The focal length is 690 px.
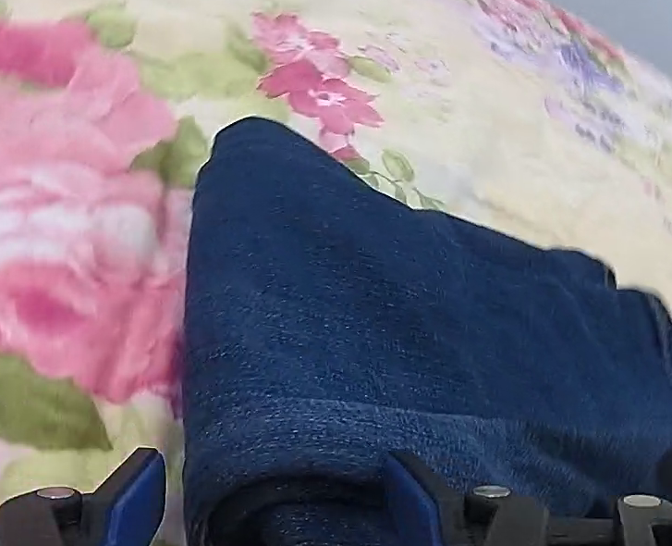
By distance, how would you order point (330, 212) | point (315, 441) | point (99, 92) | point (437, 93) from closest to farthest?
point (315, 441)
point (330, 212)
point (99, 92)
point (437, 93)

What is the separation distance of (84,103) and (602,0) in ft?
6.907

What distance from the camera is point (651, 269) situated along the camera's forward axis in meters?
0.431

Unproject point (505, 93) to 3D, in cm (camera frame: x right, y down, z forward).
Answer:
(14.0, -14.6, 54.0)

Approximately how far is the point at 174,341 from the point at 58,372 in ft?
0.135

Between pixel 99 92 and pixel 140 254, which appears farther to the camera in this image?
pixel 99 92

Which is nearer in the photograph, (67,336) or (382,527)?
(382,527)

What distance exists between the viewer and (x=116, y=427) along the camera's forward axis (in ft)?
0.599

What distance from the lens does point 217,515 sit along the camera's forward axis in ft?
0.478

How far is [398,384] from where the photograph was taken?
183 millimetres

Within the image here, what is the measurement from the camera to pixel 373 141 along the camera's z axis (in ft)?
1.204

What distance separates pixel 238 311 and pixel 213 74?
20.5cm

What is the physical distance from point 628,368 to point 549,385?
0.187 ft

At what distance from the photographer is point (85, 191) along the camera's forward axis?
247mm

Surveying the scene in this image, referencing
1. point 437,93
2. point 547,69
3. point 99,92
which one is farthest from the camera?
point 547,69

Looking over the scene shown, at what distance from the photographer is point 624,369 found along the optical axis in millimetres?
258

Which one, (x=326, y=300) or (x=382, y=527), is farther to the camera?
(x=326, y=300)

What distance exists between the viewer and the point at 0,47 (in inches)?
11.18

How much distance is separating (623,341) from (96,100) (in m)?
0.250

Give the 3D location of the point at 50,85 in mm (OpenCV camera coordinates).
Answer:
(-126, -85, 282)

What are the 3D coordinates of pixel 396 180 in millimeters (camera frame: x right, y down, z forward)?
(31, -47, 347)

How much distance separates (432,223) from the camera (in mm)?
243

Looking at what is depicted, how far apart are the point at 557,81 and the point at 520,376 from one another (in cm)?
51.2
